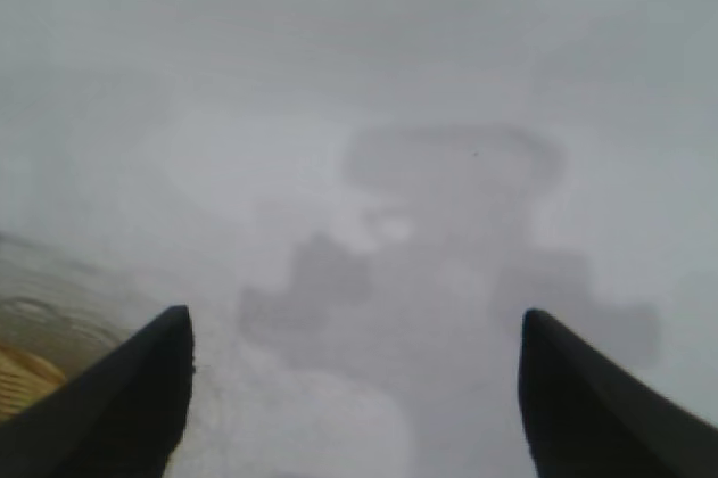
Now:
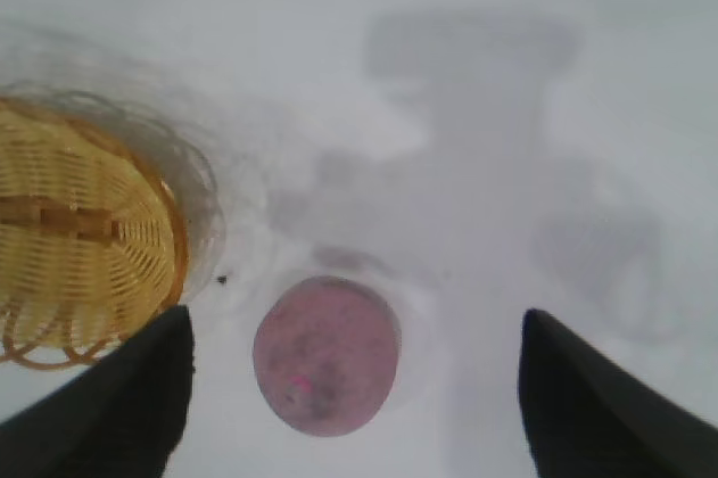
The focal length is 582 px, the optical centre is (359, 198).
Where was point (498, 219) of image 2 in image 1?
[470, 438]
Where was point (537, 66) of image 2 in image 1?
[496, 273]
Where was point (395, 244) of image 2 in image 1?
[359, 468]
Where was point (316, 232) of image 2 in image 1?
[272, 455]
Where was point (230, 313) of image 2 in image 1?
out of view
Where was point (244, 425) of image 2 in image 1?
out of view
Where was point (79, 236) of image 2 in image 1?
out of view
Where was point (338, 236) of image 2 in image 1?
[296, 459]
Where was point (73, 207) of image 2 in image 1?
out of view
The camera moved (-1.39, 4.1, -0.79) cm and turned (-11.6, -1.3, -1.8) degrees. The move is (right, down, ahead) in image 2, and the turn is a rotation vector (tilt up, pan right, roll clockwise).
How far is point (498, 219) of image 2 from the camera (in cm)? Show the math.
Match in image 1: (470, 438)
Lens distortion: small
Without the rotation = (470, 438) rotated by (11.6, 1.3, 1.8) degrees = (471, 313)
Shift in y = 313 − 219 = 94 px
Pixels from centre = 313 − 198 = 115 px
Depth = (focal length × move down − pixels from centre × move ahead) ÷ shift = (582 × 4.1 − 115 × (-0.79)) ÷ 94 = (2386.2 − (-90.85)) ÷ 94 = 2477.05 ÷ 94 = 26.4 cm
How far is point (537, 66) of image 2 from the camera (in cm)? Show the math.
Match in image 1: (496, 273)
Lens distortion: small
Without the rotation = (496, 273) rotated by (11.6, 1.3, 1.8) degrees = (509, 159)
Shift in y = 159 − 66 = 93 px
Pixels from centre = 159 − 198 = -39 px
Depth = (focal length × move down − pixels from centre × move ahead) ÷ shift = (582 × 4.1 − (-39) × (-0.79)) ÷ 93 = (2386.2 − 30.81) ÷ 93 = 2355.39 ÷ 93 = 25.3 cm
